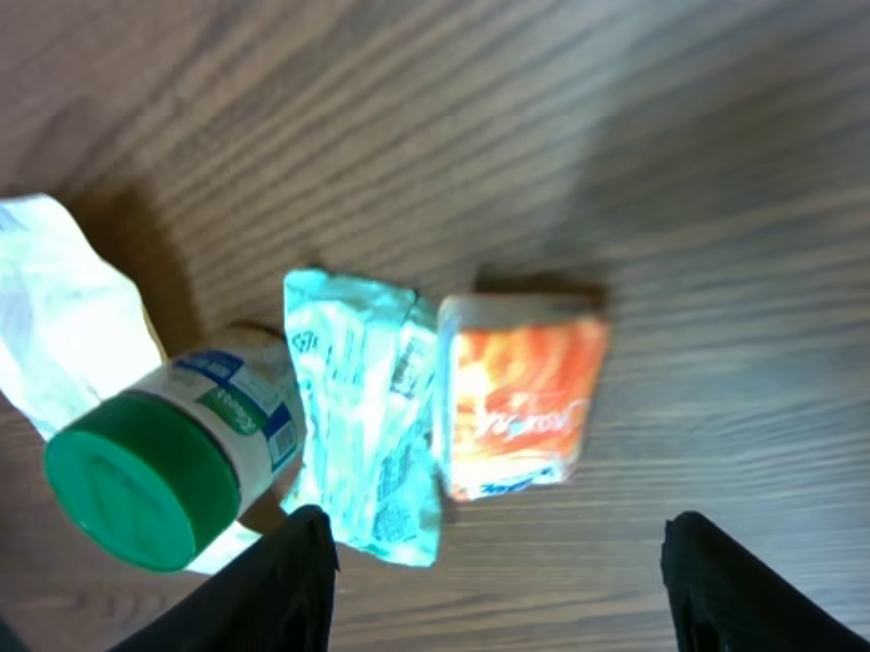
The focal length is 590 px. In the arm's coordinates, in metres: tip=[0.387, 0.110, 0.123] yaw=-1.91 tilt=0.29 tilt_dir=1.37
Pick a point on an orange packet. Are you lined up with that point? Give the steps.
Orange packet: pixel (522, 341)
Going straight down, the gripper lands at: (620, 266)
Gap right in the picture ≈ -0.024 m
Gap up in the picture ≈ -0.015 m
Picture right, in the arm's axes = (cos(yaw), sin(yaw)) = (cos(-1.91), sin(-1.91)) = (-0.333, -0.943)
Picture up, in the arm's axes = (-sin(yaw), cos(yaw)) = (0.943, -0.333)
Move = gap right × picture right + gap up × picture up = -0.024 × (-0.333, -0.943) + (-0.015) × (0.943, -0.333) = (-0.006, 0.028) m
New position = tip + move = (0.387, 0.110) + (-0.006, 0.028) = (0.381, 0.138) m
Length of the move = √((-0.006)² + 0.028²) = 0.029 m
Lined up (within 0.02 m)? 0.029 ≥ 0.02, so no
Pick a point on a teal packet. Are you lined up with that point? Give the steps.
Teal packet: pixel (357, 319)
Going straight down, the gripper lands at: (620, 266)
Gap right in the picture ≈ -0.096 m
Gap up in the picture ≈ -0.026 m
Picture right, in the arm's axes = (cos(yaw), sin(yaw)) = (cos(-1.91), sin(-1.91)) = (-0.333, -0.943)
Picture up, in the arm's axes = (-sin(yaw), cos(yaw)) = (0.943, -0.333)
Move = gap right × picture right + gap up × picture up = -0.096 × (-0.333, -0.943) + (-0.026) × (0.943, -0.333) = (0.007, 0.099) m
New position = tip + move = (0.387, 0.110) + (0.007, 0.099) = (0.394, 0.209) m
Length of the move = √(0.007² + 0.099²) = 0.099 m
Lined up (within 0.02 m)? 0.099 ≥ 0.02, so no
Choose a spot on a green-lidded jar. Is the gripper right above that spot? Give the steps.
Green-lidded jar: pixel (167, 459)
Going straight down, the gripper lands at: (620, 266)
Gap right in the picture ≈ -0.138 m
Gap up in the picture ≈ -0.057 m
Picture right, in the arm's axes = (cos(yaw), sin(yaw)) = (cos(-1.91), sin(-1.91)) = (-0.333, -0.943)
Picture up, in the arm's axes = (-sin(yaw), cos(yaw)) = (0.943, -0.333)
Move = gap right × picture right + gap up × picture up = -0.138 × (-0.333, -0.943) + (-0.057) × (0.943, -0.333) = (-0.008, 0.149) m
New position = tip + move = (0.387, 0.110) + (-0.008, 0.149) = (0.379, 0.259) m
Length of the move = √((-0.008)² + 0.149²) = 0.149 m
Lined up (within 0.02 m)? 0.149 ≥ 0.02, so no
